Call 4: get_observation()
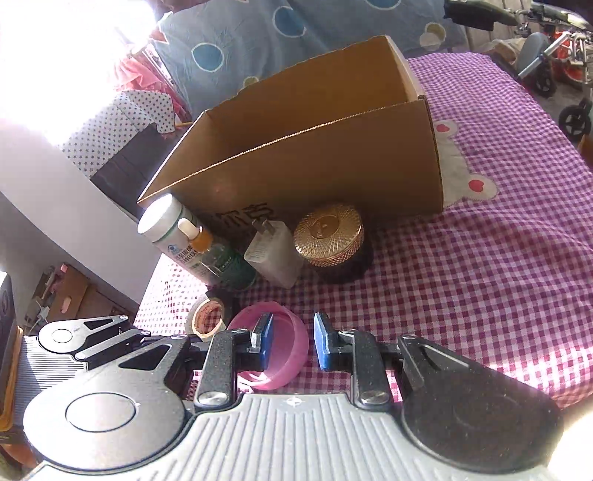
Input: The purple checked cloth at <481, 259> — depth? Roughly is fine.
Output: 17 cm
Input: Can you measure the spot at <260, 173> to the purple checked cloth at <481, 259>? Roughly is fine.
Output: 18 cm
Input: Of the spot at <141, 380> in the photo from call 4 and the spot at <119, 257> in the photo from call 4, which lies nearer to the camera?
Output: the spot at <141, 380> in the photo from call 4
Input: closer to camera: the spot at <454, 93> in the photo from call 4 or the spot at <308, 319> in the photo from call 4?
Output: the spot at <308, 319> in the photo from call 4
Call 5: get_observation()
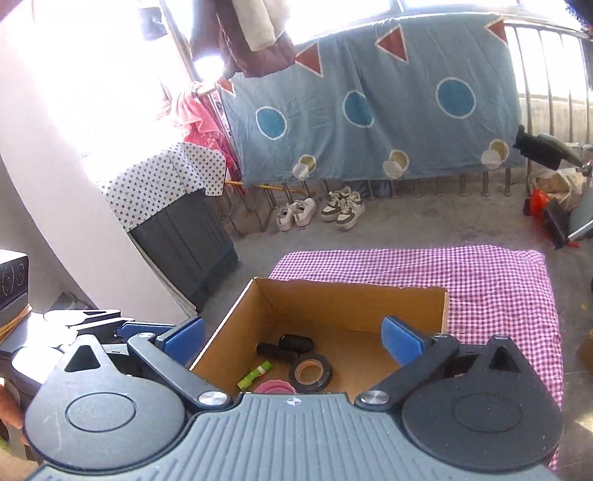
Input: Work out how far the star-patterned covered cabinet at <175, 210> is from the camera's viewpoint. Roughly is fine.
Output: 114 cm
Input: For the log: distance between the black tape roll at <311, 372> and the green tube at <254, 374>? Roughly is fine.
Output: 9 cm
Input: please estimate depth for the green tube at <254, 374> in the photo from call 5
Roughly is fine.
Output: 41 cm
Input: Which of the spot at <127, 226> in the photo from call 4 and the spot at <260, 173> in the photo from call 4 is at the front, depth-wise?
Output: the spot at <260, 173> in the photo from call 4
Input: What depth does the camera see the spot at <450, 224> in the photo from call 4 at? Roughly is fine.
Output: 20 cm
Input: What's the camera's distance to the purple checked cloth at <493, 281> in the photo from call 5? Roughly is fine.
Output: 38 cm
